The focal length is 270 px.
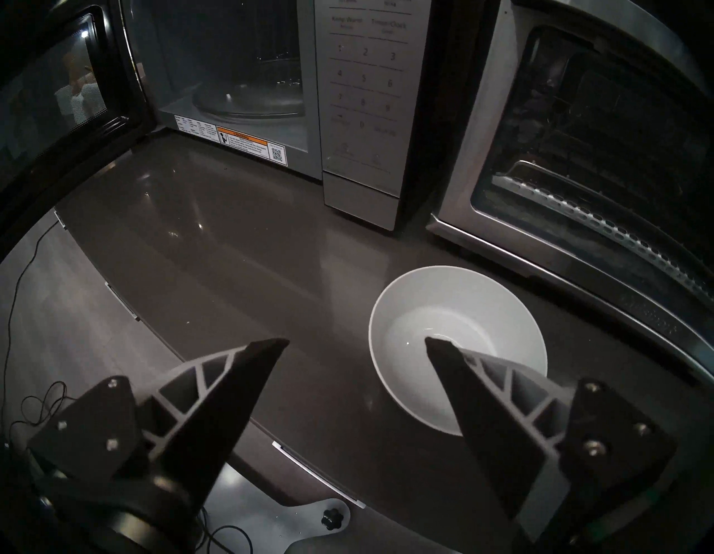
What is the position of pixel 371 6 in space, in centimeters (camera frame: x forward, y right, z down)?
(14.4, 1.1, -16.5)

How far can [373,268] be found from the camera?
26.3cm

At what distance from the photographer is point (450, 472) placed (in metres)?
0.162

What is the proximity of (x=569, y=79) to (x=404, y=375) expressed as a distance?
21.6 centimetres

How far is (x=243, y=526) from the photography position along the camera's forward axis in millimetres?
653

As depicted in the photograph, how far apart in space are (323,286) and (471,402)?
0.591 feet

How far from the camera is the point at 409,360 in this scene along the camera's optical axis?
206 mm

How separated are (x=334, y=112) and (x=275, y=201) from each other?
14.3 centimetres

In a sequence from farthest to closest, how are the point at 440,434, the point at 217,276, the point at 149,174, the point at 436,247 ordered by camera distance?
the point at 149,174 > the point at 436,247 > the point at 217,276 > the point at 440,434

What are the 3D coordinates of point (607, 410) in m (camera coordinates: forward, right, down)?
(0.053, 0.063, 0.035)

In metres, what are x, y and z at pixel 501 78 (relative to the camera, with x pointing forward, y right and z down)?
(0.141, 0.088, -0.114)

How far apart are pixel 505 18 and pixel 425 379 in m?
0.236

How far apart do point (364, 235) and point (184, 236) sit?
0.197 metres

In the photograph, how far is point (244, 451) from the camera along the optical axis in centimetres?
83.2

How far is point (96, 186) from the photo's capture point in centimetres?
35.0

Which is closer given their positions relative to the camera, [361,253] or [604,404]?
[604,404]

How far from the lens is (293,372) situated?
201mm

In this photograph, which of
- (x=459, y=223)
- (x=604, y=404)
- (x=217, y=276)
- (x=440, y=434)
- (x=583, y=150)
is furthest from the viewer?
(x=217, y=276)

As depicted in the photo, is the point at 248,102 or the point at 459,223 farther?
the point at 248,102

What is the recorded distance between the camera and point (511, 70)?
0.136m

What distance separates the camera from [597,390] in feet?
0.200

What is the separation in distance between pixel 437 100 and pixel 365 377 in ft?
0.713

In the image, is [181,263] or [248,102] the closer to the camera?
[181,263]
